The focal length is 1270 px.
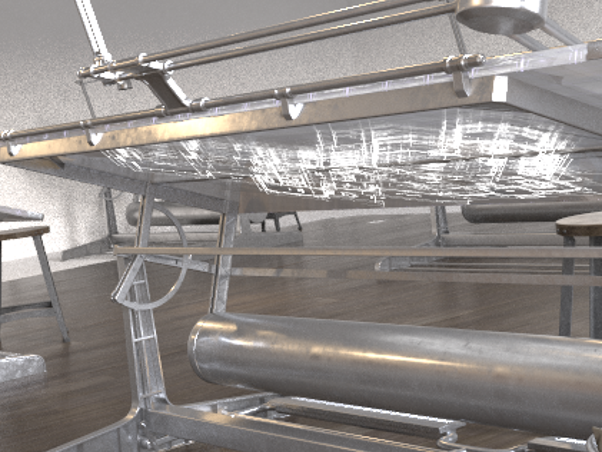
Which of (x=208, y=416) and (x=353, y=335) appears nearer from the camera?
(x=353, y=335)

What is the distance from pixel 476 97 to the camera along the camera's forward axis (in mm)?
1897

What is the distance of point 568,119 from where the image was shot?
1.96 meters

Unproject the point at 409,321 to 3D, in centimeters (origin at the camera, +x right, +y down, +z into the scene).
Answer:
(43, 38, 513)

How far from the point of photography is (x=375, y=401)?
9.58 ft

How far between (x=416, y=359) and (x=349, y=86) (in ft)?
2.90

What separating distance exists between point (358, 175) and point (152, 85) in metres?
0.62

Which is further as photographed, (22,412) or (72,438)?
(22,412)

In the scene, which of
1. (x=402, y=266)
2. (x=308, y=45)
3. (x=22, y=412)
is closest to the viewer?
(x=22, y=412)

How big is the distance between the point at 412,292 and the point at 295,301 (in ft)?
1.82

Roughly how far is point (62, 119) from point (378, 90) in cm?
892

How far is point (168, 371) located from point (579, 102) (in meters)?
2.92

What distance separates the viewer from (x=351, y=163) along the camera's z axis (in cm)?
274

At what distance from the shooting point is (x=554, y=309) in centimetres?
502

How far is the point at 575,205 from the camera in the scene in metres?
6.38

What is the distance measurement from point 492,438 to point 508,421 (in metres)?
0.66

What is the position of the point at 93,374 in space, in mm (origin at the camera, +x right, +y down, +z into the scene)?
(-786, 563, 4766)

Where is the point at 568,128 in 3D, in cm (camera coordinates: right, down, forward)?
(44, -16, 217)

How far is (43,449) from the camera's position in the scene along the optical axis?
12.0 ft

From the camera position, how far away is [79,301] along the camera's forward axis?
23.0 ft

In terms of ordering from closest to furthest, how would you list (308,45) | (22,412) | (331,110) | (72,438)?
(331,110) < (72,438) < (22,412) < (308,45)

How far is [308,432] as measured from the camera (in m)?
2.96

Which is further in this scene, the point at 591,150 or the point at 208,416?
the point at 208,416
